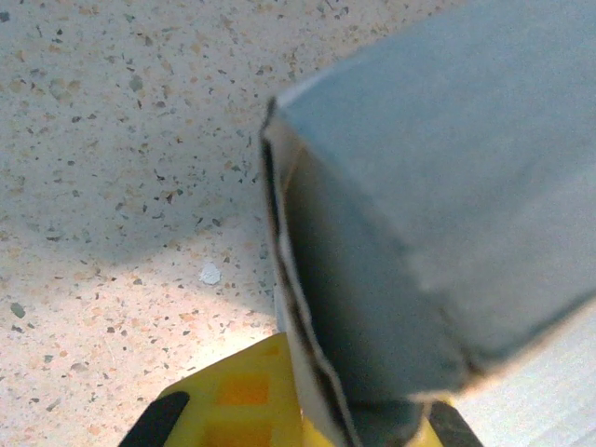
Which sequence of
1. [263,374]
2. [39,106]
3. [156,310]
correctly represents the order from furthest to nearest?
[156,310], [39,106], [263,374]

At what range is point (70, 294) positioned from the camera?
12.4cm

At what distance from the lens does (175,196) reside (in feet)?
0.425

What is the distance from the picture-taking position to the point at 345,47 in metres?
0.139

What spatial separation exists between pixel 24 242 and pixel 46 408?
0.060 metres

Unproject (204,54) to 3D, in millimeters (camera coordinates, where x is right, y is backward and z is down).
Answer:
(-32, -125, -59)

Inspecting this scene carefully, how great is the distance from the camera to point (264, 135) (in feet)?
0.429

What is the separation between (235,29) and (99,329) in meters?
0.117

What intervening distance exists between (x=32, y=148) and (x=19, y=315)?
56 millimetres

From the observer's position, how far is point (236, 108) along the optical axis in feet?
0.430

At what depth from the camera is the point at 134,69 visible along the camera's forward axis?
0.120 meters

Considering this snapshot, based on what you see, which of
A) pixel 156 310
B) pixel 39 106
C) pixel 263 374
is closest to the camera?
pixel 263 374

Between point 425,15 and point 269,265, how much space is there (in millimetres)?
120

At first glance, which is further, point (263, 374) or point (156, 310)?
point (156, 310)

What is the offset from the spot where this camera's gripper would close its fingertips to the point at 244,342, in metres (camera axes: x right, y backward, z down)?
(-0.023, -0.053, 0.014)

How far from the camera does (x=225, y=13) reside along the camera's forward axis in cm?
12.5

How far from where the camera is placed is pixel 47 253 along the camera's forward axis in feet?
0.395

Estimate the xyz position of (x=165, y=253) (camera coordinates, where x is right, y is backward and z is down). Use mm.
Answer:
(-48, -131, 11)

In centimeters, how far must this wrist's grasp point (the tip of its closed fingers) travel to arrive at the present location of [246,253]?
5.6

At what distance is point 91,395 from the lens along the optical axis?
131mm

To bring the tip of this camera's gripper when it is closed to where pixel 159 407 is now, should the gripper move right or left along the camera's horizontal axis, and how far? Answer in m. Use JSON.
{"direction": "left", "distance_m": 0.024}

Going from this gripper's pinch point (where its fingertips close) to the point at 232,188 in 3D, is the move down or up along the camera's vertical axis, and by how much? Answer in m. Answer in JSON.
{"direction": "up", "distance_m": 0.047}

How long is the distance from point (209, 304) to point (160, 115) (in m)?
0.071

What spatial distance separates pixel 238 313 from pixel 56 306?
63 millimetres

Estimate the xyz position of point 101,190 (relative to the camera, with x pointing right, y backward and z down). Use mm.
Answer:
(-67, -122, -11)

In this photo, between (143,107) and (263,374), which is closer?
(263,374)
